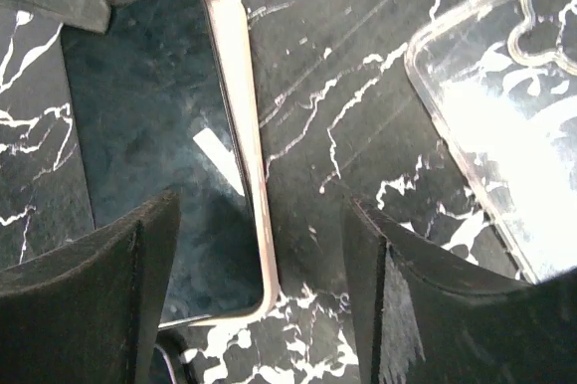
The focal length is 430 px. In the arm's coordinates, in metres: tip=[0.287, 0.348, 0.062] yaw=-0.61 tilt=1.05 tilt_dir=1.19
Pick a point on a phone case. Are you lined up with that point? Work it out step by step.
Phone case: pixel (570, 172)
Going straight down, the gripper lands at: (297, 201)
Offset right in the picture: about 0.102 m
Offset up in the picture: about 0.009 m
Picture right, in the arm's axes = (cos(yaw), sin(yaw)) = (cos(-0.61), sin(-0.61)) = (0.820, -0.573)
Picture up, in the arm's axes = (-sin(yaw), cos(yaw)) = (0.573, 0.820)
Move = offset right * picture right + offset up * picture up = 0.102 * (0.820, -0.573) + 0.009 * (0.573, 0.820) = (0.089, -0.051) m
Target = tip + move = (0.287, 0.348) + (0.089, -0.051) = (0.376, 0.297) m
Distance to move = sqrt(0.089^2 + (-0.051)^2) = 0.103 m
Lined up (within 0.02 m)? 0.103 >= 0.02, so no
